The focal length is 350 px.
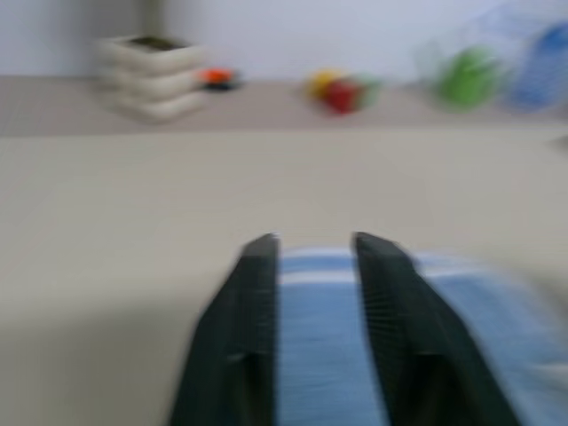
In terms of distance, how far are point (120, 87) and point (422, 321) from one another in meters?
0.445

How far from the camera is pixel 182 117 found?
43.8cm

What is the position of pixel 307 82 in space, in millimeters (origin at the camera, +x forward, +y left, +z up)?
(614, -41, 233)

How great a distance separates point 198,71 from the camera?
0.442 metres

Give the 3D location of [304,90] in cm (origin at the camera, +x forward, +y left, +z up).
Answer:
(58.1, -3.5, 20.6)

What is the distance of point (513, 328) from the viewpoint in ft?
0.747

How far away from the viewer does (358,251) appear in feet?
0.320

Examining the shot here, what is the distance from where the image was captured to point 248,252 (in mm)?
86

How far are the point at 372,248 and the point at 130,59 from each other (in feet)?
1.308

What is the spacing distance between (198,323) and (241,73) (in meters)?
0.569

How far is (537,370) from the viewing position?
0.206 m

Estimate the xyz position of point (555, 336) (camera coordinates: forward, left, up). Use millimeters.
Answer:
(229, -180, -81)

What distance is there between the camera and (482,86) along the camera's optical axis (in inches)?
23.70

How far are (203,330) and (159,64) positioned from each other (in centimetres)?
38.8

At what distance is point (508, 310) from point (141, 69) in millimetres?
415

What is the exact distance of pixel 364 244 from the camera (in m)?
0.092

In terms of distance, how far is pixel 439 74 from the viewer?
0.711 metres
